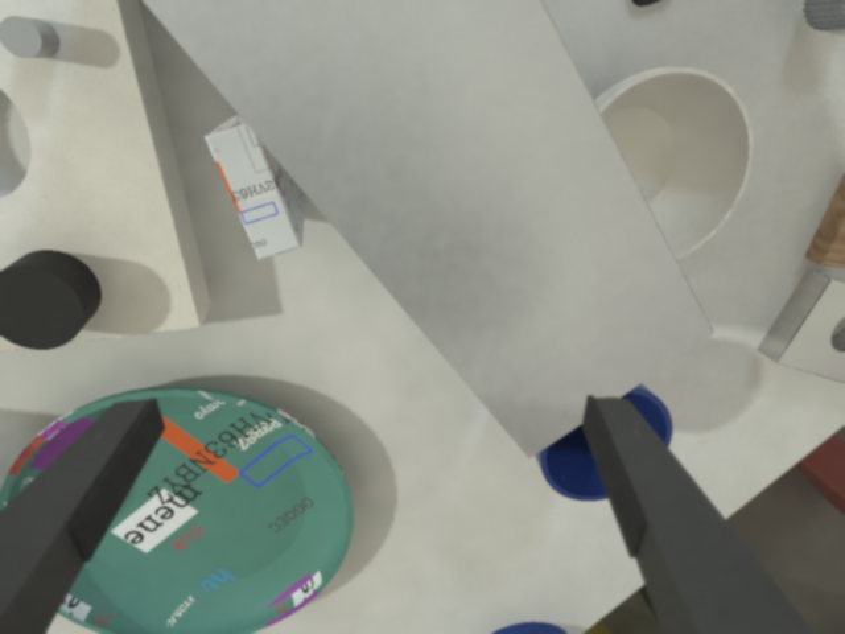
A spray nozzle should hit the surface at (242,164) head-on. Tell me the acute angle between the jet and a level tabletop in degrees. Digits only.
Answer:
90
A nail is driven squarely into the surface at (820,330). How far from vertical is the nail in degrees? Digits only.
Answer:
0
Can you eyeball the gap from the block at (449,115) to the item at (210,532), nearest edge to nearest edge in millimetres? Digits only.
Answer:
95
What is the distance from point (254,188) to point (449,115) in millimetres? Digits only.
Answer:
90
